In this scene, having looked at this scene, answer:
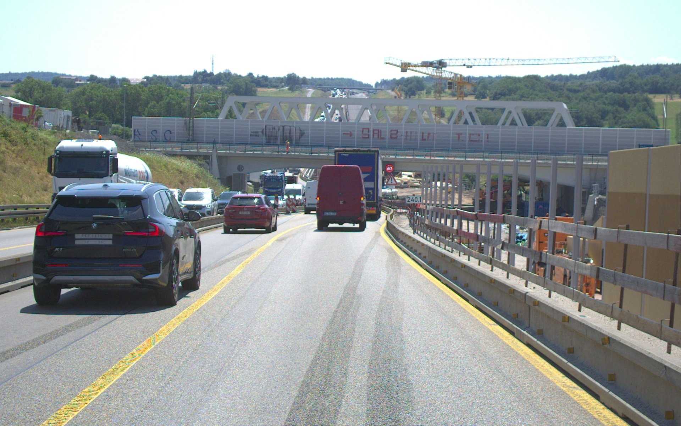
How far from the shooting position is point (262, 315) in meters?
15.2

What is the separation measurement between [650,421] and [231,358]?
465 centimetres

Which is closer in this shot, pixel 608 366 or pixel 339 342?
pixel 608 366

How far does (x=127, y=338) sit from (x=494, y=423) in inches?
216

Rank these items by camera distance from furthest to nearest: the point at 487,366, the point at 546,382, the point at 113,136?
the point at 113,136 → the point at 487,366 → the point at 546,382

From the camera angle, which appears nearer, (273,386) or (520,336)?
(273,386)

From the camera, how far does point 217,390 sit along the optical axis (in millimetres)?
9476

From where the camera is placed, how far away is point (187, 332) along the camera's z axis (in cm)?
1323

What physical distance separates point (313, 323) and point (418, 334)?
4.95 feet

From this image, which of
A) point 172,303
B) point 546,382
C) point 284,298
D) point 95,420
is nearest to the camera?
point 95,420

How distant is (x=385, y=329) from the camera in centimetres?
1382

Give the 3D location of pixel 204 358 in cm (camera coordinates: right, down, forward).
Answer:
(-123, 138, 1125)

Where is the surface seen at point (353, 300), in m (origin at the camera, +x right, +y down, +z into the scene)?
(0.22, 1.32, 17.57)

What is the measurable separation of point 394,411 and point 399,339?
4.21m

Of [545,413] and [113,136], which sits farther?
[113,136]

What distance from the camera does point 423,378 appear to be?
10.2 meters

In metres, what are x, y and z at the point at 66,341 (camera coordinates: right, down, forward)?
(-2.79, 1.35, 12.46)

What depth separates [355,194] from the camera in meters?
48.3

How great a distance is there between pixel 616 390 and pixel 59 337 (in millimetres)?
6467

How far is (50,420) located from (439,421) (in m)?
2.61

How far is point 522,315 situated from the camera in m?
13.6

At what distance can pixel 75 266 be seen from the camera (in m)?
14.7

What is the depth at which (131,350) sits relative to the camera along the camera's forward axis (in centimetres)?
1170
